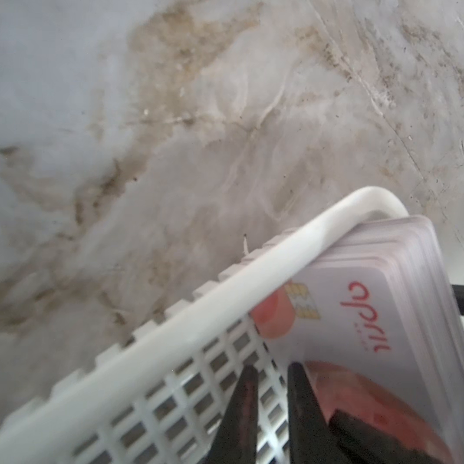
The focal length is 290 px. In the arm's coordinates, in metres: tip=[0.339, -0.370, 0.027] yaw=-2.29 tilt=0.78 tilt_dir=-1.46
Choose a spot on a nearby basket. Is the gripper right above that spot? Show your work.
Nearby basket: at (311, 232)
Where the gripper would land: (248, 370)
Gap right in the picture ≈ -0.008 m (measured parallel to the ground, though from here the point appears right of the landing spot)
Gap up in the picture ≈ 0.045 m
Picture right, in the arm's axes = (cos(yaw), sin(yaw)) = (cos(-2.29), sin(-2.29)) = (-0.659, -0.752)
Picture up, in the arm's axes = (-sin(yaw), cos(yaw)) = (0.752, -0.659)
Move = gap right * picture right + gap up * picture up = -0.008 * (-0.659, -0.752) + 0.045 * (0.752, -0.659) = (0.039, -0.024) m
Target = tip + move = (0.339, -0.370) + (0.039, -0.024) = (0.378, -0.394) m
Distance to move = sqrt(0.039^2 + (-0.024)^2) = 0.046 m
Lined up (within 0.02 m)? 0.046 >= 0.02, so no
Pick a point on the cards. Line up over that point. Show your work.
Cards: at (380, 317)
Where the gripper would land: (248, 370)
Gap right in the picture ≈ 0.005 m
Gap up in the picture ≈ 0.027 m
Picture right, in the arm's axes = (cos(yaw), sin(yaw)) = (cos(-2.29), sin(-2.29)) = (-0.659, -0.752)
Picture up, in the arm's axes = (-sin(yaw), cos(yaw)) = (0.752, -0.659)
Move = gap right * picture right + gap up * picture up = 0.005 * (-0.659, -0.752) + 0.027 * (0.752, -0.659) = (0.017, -0.022) m
Target = tip + move = (0.339, -0.370) + (0.017, -0.022) = (0.356, -0.392) m
Distance to move = sqrt(0.017^2 + (-0.022)^2) = 0.028 m
Lined up before the move (within 0.02 m)? 0.028 >= 0.02, so no
